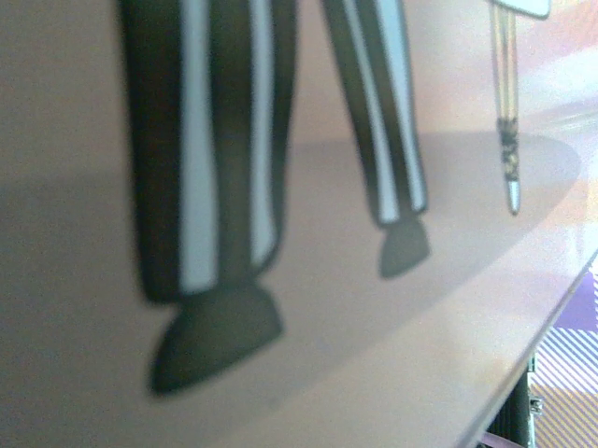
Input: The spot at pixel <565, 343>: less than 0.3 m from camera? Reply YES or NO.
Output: NO.
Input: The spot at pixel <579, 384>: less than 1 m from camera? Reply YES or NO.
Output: YES.
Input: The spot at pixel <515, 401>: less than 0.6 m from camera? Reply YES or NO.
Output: YES.
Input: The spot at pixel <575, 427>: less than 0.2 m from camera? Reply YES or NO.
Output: NO.
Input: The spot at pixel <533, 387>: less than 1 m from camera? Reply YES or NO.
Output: YES.
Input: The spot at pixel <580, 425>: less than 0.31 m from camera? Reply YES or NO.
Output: NO.
